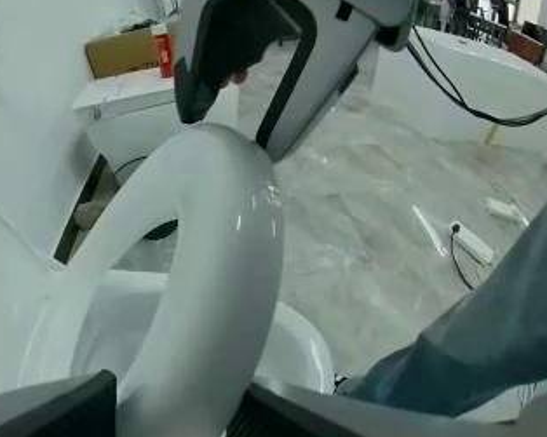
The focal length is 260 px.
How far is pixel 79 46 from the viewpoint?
1077mm

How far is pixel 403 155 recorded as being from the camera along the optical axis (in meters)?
1.598

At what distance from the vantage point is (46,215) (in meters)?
0.734

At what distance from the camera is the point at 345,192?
1.275 metres

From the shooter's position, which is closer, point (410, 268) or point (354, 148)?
point (410, 268)

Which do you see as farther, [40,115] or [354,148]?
[354,148]

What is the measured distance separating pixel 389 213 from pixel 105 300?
1.173 metres

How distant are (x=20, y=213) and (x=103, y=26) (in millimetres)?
1672

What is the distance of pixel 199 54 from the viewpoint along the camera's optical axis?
0.466 ft

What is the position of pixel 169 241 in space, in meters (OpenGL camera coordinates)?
(-0.404, -0.086, -0.980)

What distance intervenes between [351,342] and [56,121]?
1416 millimetres

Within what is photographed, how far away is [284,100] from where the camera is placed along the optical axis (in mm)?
134

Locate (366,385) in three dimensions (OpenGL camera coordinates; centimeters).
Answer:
(23.8, -36.5, -55.7)

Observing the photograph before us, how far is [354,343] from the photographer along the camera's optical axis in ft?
2.572

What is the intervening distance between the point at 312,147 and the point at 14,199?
1439 millimetres

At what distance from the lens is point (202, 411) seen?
0.220 ft

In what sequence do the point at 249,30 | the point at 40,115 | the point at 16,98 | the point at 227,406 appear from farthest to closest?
1. the point at 40,115
2. the point at 16,98
3. the point at 249,30
4. the point at 227,406
